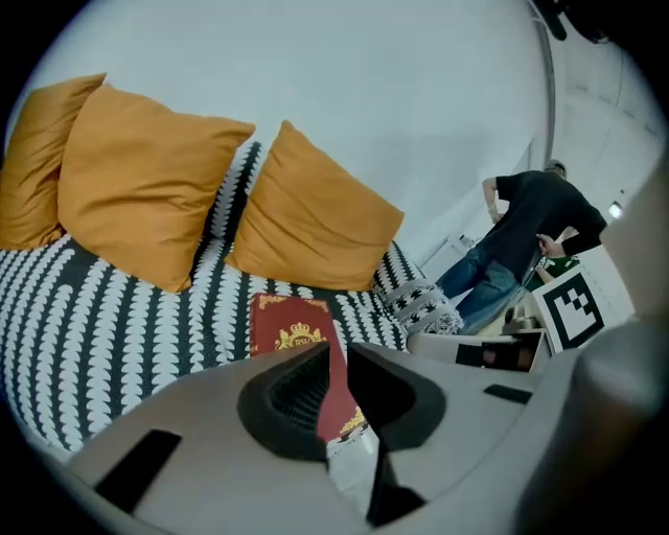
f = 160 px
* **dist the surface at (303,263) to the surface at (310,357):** 14 in
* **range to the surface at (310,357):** 3 in
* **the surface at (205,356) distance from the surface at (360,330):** 15 in
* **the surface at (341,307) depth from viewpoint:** 18 in
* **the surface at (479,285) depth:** 25 in
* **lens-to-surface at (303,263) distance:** 16 in
